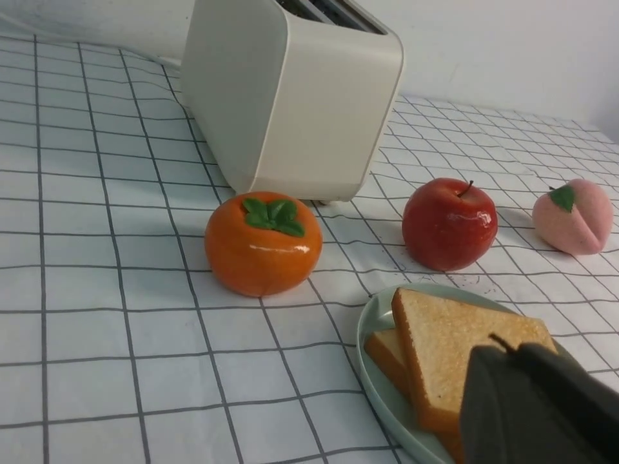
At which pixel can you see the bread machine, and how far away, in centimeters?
(304,110), 45.4 centimeters

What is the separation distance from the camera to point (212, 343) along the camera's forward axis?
1.240 feet

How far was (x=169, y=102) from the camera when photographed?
2.165ft

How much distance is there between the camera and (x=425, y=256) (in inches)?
20.05

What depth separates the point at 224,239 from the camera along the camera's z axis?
388mm

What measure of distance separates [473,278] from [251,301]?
0.229 metres

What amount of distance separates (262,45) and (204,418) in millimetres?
284

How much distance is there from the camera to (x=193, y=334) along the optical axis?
14.92 inches

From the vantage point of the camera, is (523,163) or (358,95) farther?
(523,163)

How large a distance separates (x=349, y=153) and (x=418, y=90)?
0.480 m

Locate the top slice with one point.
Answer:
[459,328]

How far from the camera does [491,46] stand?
92.7 cm

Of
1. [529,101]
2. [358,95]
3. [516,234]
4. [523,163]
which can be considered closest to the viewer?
[358,95]

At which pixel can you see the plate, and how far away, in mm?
[371,321], 436 mm

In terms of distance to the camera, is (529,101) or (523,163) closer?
(523,163)

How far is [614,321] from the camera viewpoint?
56.2 cm

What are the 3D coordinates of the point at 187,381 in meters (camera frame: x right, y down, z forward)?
(-0.073, 0.090, 0.344)

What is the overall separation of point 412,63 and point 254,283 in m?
0.611

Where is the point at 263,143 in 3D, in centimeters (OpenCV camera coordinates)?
(-3.7, -7.0, 46.0)

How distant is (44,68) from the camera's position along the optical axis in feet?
2.093
